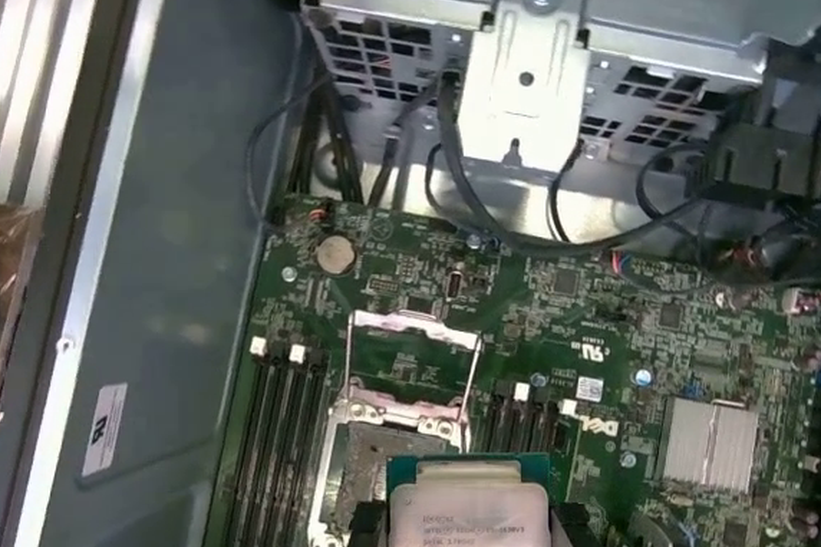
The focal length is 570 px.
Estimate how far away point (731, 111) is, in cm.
24.7
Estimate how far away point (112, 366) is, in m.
0.192
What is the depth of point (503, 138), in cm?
22.7
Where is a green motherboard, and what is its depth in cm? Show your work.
Location: (438, 340)
Opposite edges: (235, 379), (800, 481)
Span in the image = √((800 − 235)² + (481 − 379)²) = 574 px
Real span ≈ 30.2 cm
Depth = focal length × real span / span in the image = 570 × 30.2 / 574 = 30.0 cm
